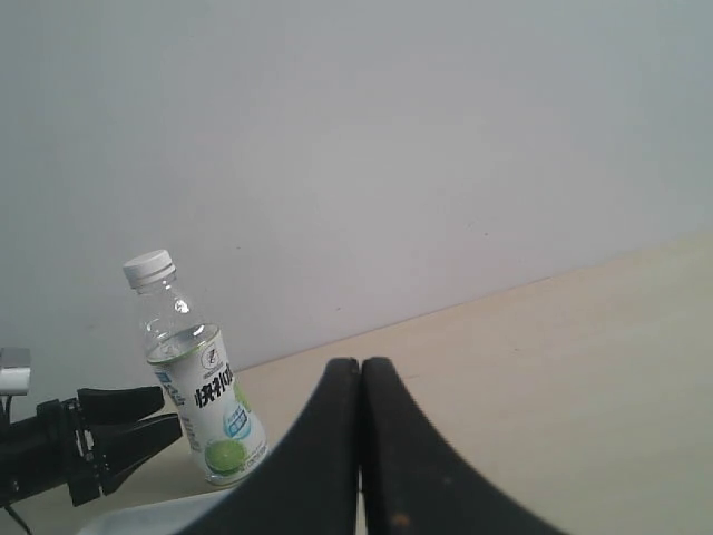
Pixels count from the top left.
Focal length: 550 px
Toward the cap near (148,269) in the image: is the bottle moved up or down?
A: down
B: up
B: up
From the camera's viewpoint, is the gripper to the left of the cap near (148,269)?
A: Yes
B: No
B: No
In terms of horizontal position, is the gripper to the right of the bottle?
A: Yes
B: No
A: Yes
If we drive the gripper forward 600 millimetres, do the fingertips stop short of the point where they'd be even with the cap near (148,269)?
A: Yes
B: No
B: No
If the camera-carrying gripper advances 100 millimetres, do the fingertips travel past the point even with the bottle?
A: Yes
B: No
B: No
